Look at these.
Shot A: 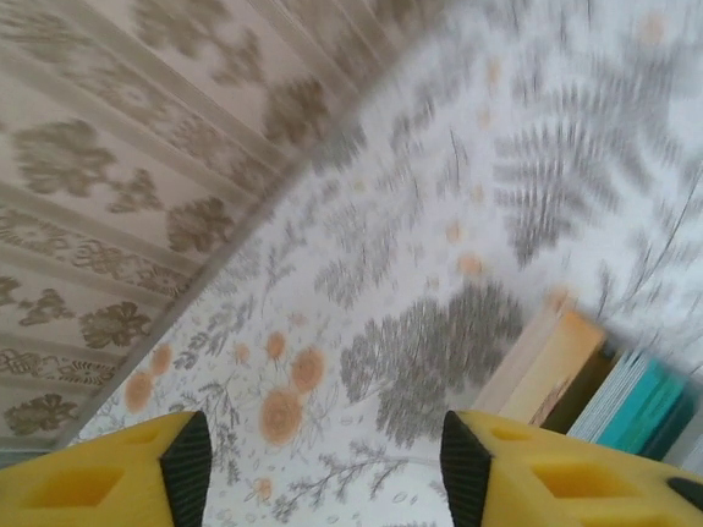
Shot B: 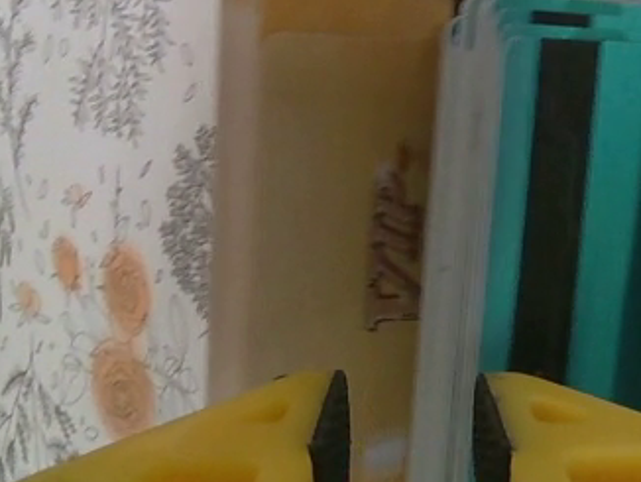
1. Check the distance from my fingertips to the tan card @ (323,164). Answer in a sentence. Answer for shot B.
From the end effector fingertips to the tan card @ (323,164) it is 3.9 cm.
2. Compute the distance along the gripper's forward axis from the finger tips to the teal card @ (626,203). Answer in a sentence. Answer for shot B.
The teal card @ (626,203) lies ahead of the gripper tips, along the gripper axis, by 2.6 cm.
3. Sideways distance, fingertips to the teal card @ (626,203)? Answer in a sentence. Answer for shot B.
Measured left/right from the fingertips, the teal card @ (626,203) sits 3.1 cm right.
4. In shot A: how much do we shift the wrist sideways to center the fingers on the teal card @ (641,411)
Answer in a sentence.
To line the gripper up with the teal card @ (641,411), it needs to move 13.3 cm right.
